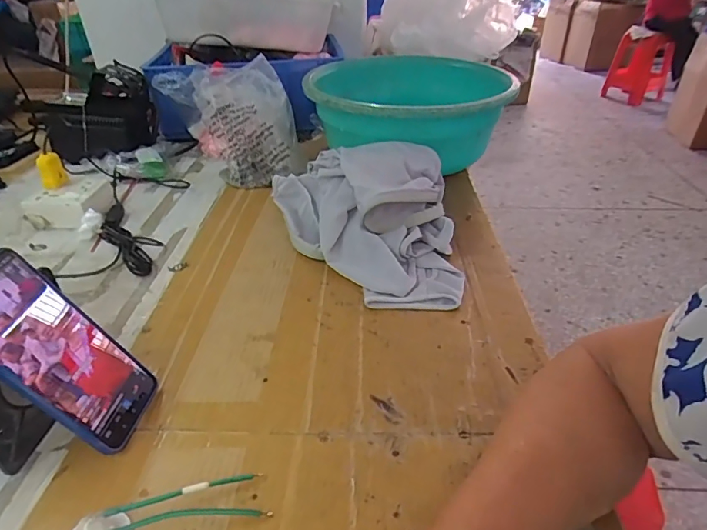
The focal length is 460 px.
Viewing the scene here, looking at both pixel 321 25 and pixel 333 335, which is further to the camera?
pixel 321 25

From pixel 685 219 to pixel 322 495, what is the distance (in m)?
2.632

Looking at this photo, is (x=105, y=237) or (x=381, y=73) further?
(x=381, y=73)

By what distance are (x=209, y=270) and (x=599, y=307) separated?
1.593m

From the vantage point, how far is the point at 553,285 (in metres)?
1.867

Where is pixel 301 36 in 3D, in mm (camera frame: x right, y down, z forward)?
(-106, -468, 951)

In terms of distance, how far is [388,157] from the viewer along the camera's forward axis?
25.57 inches

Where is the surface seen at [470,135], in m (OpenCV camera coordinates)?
(0.184, -0.204, 0.724)

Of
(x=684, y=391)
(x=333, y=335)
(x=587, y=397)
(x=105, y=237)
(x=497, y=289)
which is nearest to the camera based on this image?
(x=684, y=391)

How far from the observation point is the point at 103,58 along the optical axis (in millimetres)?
1402

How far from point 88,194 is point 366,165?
0.405 metres

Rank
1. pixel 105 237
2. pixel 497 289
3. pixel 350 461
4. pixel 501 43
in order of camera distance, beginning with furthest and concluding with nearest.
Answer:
1. pixel 501 43
2. pixel 105 237
3. pixel 497 289
4. pixel 350 461

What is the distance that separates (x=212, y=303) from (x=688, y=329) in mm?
441

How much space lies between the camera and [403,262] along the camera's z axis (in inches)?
22.15

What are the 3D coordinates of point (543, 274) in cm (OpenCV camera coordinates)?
(80.4, 4.0, 193.1)

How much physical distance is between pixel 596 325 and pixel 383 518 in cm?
160.4

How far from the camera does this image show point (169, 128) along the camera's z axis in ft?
3.242

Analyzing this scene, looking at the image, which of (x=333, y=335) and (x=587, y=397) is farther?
(x=333, y=335)

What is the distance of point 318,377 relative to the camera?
1.403ft

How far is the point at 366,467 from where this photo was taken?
0.352 m

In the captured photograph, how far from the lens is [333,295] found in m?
0.533

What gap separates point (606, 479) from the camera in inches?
11.83

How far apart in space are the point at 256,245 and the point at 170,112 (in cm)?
49.7
